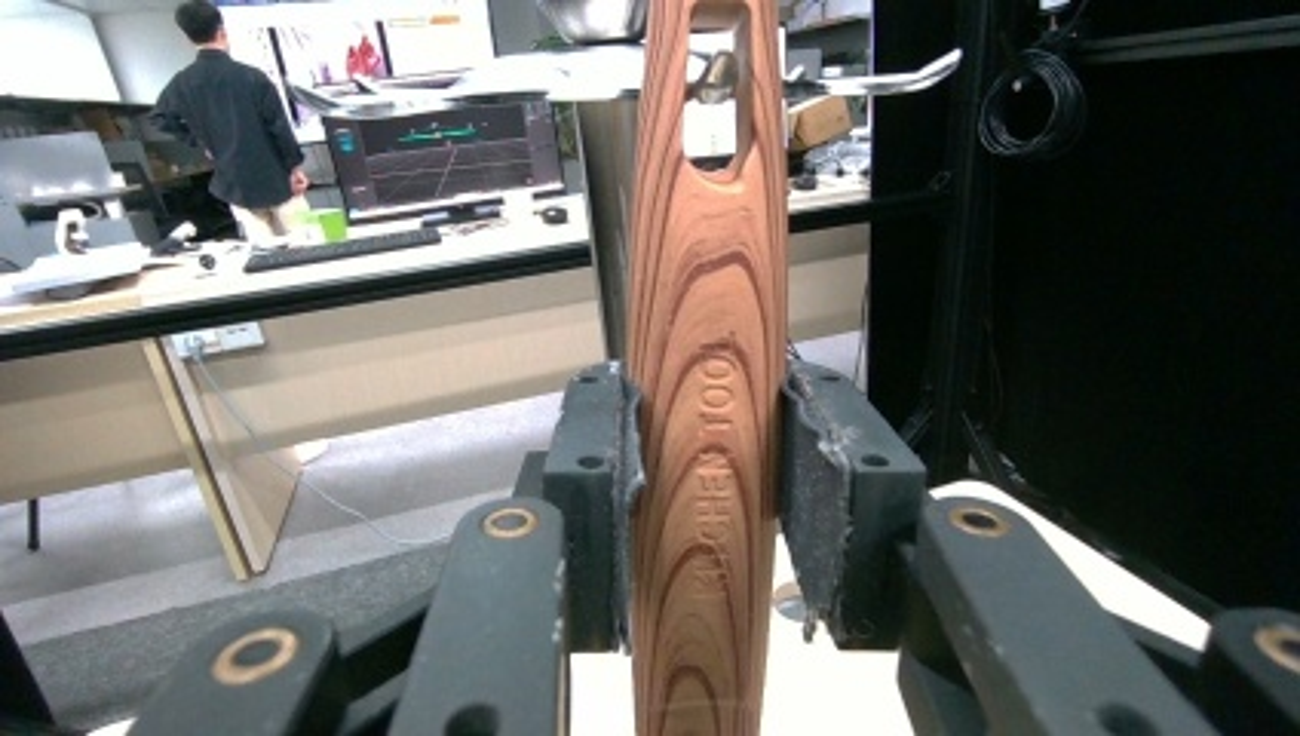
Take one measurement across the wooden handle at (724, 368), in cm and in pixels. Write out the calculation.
True size ≈ 2.2 cm
Edges: (630, 368), (783, 368)
Size in the image = 783 - 630 = 153 px
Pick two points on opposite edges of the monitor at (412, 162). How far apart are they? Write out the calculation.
True size ≈ 54.9 cm
Edges: (336, 171), (555, 146)
Size in the image = √((555 - 336)² + (171 - 146)²) = 220 px
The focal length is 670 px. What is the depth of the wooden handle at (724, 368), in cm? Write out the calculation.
Distance = focal length · true size / size in the image = 670 · 2.2 / 153 = 9.6 cm
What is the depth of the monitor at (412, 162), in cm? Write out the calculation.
Distance = focal length · true size / size in the image = 670 · 54.9 / 220 = 167.2 cm
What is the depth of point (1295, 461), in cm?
91.9
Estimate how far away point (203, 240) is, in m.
1.77
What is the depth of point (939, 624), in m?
0.07
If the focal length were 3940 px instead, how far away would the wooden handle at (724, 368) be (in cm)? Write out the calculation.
Distance = focal length · true size / size in the image = 3940 · 2.2 / 153 = 56.7 cm
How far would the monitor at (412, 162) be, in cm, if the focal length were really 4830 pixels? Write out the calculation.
Distance = focal length · true size / size in the image = 4830 · 54.9 / 220 = 1205.3 cm
